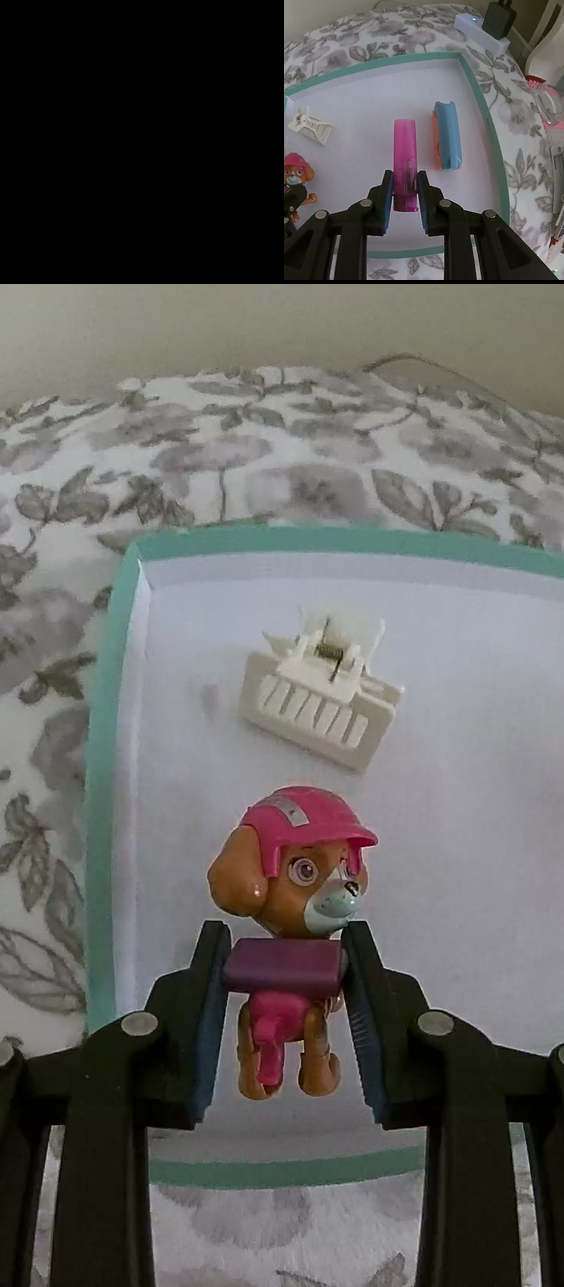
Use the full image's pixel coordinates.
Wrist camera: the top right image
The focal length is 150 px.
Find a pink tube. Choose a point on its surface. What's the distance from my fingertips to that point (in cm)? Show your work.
Where the fingertips would meet: at (404, 176), depth ≈ 12.9 cm
Pink tube: at (405, 154), depth ≈ 12.1 cm
Forward = object depth − fingertip depth = 12.1 − 12.9 = -0.8 cm
Right of the fingertips ≈ 0.0 cm
Down from the fingertips ≈ -2.1 cm
Total distance = √(forward² + right² + down²) = √((-0.8)² + 0.0² + (-2.1)²) = 2.2 cm
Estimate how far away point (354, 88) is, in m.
0.203
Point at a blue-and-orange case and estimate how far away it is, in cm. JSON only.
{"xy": [447, 134], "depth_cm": 12.9}
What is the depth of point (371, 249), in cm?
13.7
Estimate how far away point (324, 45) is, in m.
0.257
